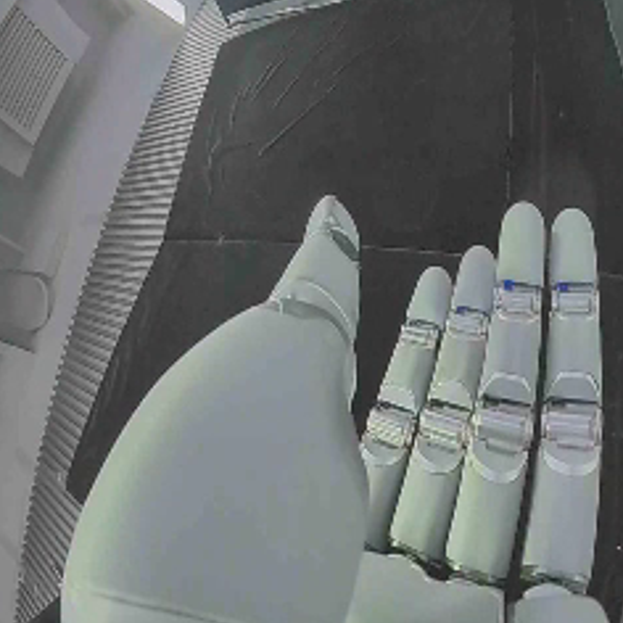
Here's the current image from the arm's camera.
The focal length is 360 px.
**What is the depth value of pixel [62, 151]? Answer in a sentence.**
Its depth is about 175.5 cm.

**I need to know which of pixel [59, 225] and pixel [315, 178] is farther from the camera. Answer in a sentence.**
I'd go with pixel [59, 225].

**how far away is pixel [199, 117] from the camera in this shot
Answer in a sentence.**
That's 125.8 cm.

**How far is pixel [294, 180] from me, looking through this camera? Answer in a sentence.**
Its depth is about 92.7 cm.

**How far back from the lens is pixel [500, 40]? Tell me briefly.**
About 75.0 cm from the camera.

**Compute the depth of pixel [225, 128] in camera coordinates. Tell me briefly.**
114.8 cm or so.

